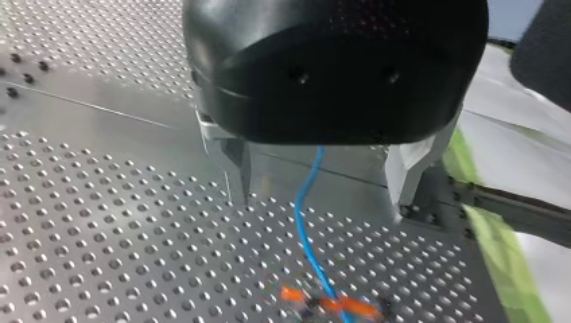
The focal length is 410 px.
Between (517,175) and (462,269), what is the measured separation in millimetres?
247

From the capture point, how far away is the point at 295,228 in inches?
15.27

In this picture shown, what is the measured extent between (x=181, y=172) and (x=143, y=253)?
0.330 feet

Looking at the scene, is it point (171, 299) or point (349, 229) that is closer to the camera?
point (171, 299)

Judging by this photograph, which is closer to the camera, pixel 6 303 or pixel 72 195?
pixel 6 303

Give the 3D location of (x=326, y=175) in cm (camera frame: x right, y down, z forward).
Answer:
(4.1, 0.2, 46.1)

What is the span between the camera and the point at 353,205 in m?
0.436

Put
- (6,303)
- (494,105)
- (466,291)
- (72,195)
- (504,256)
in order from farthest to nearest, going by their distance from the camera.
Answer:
(494,105) → (504,256) → (466,291) → (72,195) → (6,303)

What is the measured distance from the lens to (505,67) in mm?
976

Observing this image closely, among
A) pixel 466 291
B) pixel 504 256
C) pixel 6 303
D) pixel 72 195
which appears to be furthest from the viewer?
pixel 504 256

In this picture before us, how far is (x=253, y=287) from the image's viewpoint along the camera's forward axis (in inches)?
12.92

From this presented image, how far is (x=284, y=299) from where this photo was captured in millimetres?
328

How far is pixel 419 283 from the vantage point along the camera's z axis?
380mm

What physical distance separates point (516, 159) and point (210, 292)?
51.7 cm

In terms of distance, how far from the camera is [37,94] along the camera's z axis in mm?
426

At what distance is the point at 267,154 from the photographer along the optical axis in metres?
0.460

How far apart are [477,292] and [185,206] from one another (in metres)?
0.287

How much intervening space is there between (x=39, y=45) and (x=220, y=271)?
37.5 cm

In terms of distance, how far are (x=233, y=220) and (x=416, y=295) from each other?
17.8 centimetres

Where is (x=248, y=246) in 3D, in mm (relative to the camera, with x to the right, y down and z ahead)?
(-36, 63, 356)

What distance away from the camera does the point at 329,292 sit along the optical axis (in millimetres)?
339

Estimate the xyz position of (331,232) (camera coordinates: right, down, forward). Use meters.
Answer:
(0.041, 0.056, 0.397)
